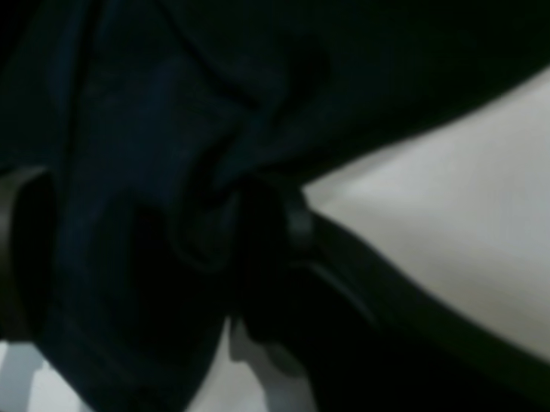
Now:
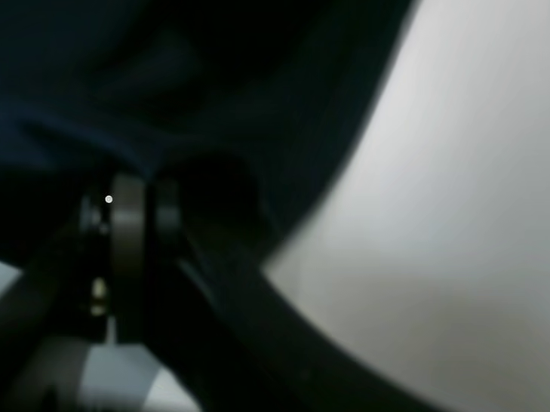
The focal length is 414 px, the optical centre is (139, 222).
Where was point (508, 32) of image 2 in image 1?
out of view
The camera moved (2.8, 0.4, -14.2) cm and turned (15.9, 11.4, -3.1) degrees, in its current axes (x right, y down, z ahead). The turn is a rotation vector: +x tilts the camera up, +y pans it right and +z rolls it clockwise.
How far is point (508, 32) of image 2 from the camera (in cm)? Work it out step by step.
Match in image 1: out of view, so can't triangulate
Depth ≈ 21.1 cm
